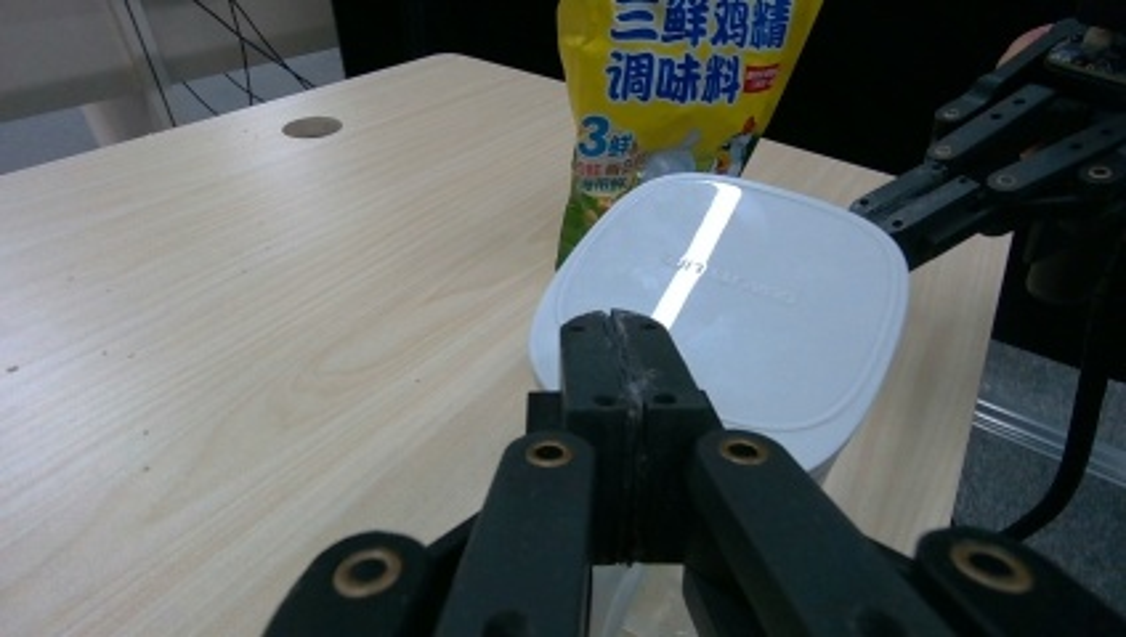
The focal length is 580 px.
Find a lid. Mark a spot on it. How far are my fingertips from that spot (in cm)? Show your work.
Where the fingertips would meet: pixel (615, 351), depth ≈ 11.2 cm
Lid: pixel (768, 277), depth ≈ 14.2 cm
Ahead = object depth - fingertip depth = 14.2 - 11.2 = 3.0 cm
Right of the fingertips ≈ 4.1 cm
Down from the fingertips ≈ -1.7 cm
Distance = sqrt(ahead^2 + right^2 + down^2) = sqrt(3.0^2 + 4.1^2 + (-1.7)^2) = 5.4 cm
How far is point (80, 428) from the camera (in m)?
0.233
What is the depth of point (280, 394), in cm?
25.4
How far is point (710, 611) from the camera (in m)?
0.070
